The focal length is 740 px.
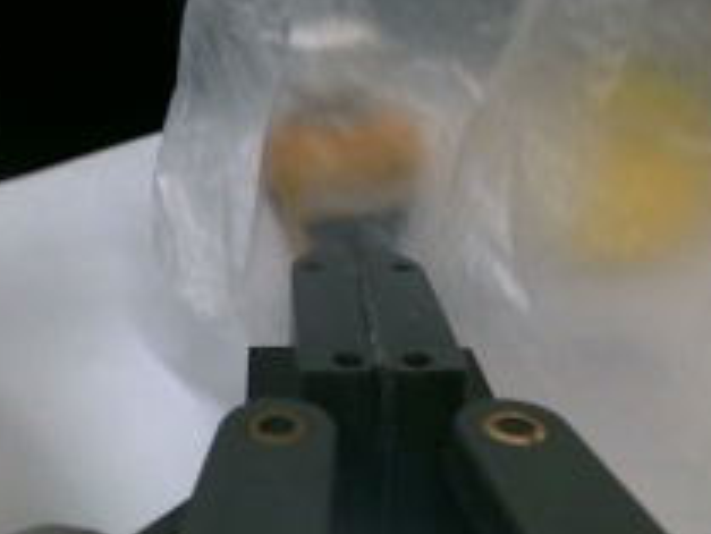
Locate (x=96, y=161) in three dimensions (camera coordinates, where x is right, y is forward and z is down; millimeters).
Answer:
(-216, 600, -88)

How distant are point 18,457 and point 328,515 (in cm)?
31.1

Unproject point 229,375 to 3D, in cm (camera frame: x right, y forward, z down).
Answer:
(-6.2, 35.8, 5.3)

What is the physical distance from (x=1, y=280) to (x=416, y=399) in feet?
1.443

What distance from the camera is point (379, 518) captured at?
0.080 meters

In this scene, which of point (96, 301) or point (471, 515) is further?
point (96, 301)

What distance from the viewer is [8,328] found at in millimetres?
406

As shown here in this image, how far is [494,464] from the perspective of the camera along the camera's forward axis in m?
0.065

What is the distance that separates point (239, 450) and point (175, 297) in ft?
1.195

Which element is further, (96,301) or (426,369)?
(96,301)

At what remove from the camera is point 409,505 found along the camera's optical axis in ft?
0.263

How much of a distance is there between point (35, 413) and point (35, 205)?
0.243 m

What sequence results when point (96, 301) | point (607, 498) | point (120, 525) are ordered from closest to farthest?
point (607, 498)
point (120, 525)
point (96, 301)

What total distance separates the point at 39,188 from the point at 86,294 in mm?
176

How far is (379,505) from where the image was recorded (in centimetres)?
8.0

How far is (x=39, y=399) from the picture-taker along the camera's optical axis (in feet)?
1.161

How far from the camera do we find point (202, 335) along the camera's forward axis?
0.388m

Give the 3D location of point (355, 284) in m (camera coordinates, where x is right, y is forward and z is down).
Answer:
(0.000, 0.108, 0.002)

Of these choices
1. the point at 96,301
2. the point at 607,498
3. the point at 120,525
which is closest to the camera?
the point at 607,498

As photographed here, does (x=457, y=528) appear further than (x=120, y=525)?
No

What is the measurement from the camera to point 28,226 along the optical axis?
51.2 centimetres

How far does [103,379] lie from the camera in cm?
36.3

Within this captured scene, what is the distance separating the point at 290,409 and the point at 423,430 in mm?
15
